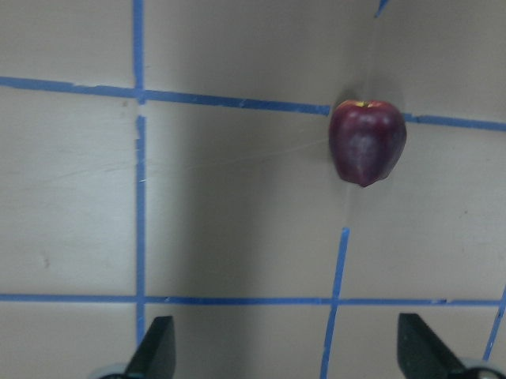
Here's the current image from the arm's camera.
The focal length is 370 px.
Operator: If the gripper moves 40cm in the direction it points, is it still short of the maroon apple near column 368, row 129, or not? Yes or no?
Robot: No.
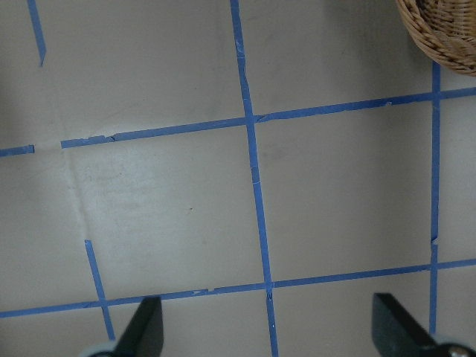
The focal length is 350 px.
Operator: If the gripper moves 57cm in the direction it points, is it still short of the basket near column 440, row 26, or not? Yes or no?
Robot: No.
